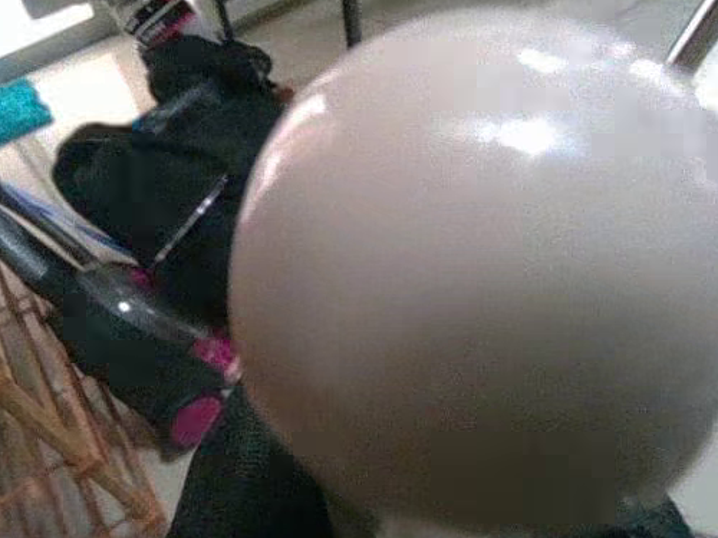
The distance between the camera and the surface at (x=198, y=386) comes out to 0.82 meters.
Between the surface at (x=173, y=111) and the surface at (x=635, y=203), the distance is 1.10 meters.
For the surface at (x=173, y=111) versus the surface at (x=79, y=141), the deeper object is the surface at (x=173, y=111).
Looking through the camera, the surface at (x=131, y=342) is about 0.75 meters away.
